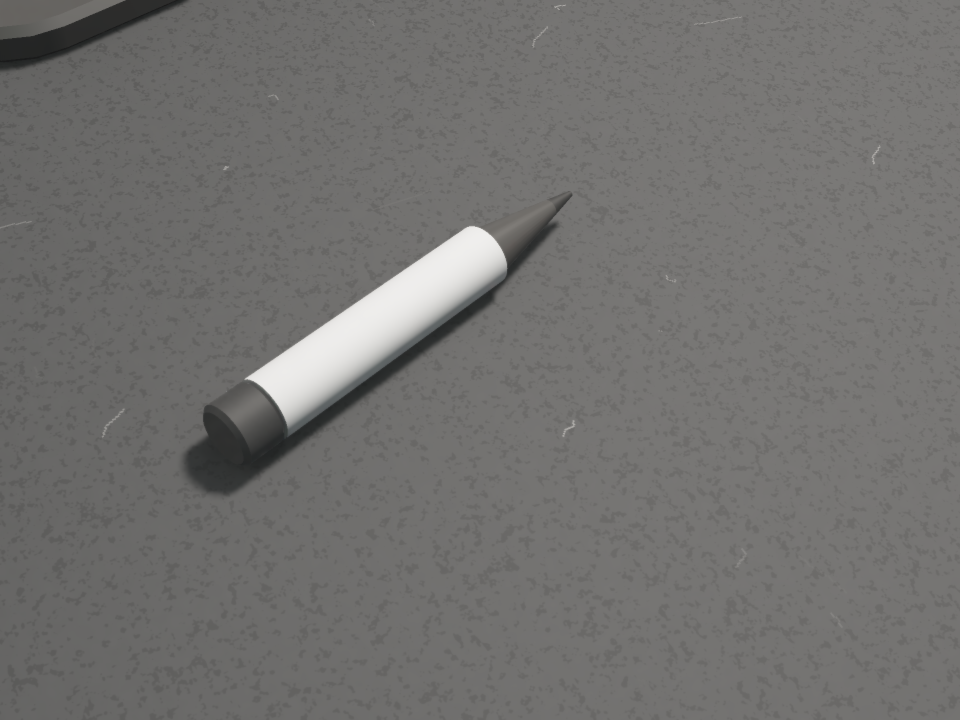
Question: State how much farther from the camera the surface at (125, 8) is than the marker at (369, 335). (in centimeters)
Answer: Approximately 6.9 cm.

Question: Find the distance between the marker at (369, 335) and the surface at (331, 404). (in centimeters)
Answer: About 1.5 cm apart.

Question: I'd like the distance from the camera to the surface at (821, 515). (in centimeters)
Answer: I'd estimate 25.2 cm.

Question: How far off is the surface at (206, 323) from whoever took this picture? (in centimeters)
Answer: Maybe 27.0 cm.

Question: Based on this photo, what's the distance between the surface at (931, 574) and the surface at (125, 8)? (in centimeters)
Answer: 22.5 cm

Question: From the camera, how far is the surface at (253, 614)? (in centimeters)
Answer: About 22.9 cm from the camera.

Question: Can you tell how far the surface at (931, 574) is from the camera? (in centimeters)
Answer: 24.5 cm.

